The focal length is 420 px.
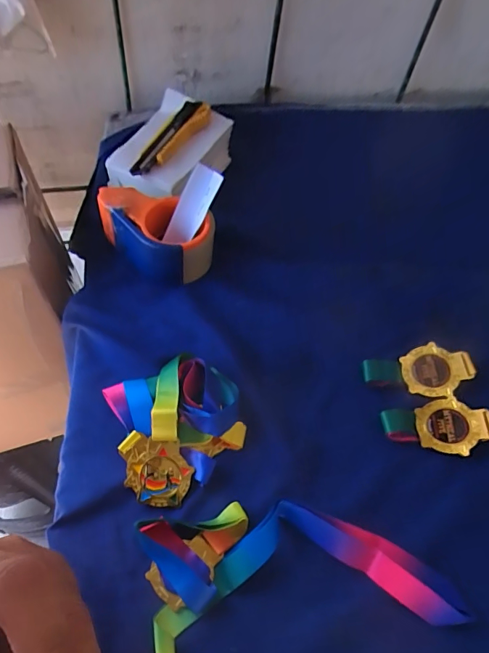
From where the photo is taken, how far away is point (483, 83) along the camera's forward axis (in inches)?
31.37

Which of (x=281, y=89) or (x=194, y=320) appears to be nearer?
(x=194, y=320)

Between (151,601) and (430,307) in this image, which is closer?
(151,601)

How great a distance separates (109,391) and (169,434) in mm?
85

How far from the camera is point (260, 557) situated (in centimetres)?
33.8

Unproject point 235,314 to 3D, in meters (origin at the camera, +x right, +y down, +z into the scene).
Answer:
(-0.017, -0.002, 0.530)

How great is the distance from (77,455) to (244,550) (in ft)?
0.64

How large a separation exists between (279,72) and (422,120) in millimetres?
216

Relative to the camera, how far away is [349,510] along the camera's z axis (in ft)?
1.25

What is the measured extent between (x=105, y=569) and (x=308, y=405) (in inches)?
10.49

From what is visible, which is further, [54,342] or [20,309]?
[54,342]

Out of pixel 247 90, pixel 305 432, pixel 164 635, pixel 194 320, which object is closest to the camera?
pixel 164 635

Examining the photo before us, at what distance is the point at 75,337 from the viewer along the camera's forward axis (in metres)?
0.49

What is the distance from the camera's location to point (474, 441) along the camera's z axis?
0.43 m

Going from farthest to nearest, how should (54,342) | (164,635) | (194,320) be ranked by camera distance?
(54,342) → (194,320) → (164,635)

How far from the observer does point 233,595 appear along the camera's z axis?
0.33 metres

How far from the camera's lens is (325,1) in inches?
26.77

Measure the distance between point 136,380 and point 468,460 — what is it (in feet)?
1.12

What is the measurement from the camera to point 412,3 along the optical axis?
699 millimetres

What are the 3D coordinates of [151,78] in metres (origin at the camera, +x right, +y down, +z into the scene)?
(-0.151, -0.345, 0.734)

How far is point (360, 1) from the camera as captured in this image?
68.8cm

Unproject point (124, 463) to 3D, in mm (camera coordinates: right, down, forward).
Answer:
(-121, 141, 387)

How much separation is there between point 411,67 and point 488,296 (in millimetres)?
382
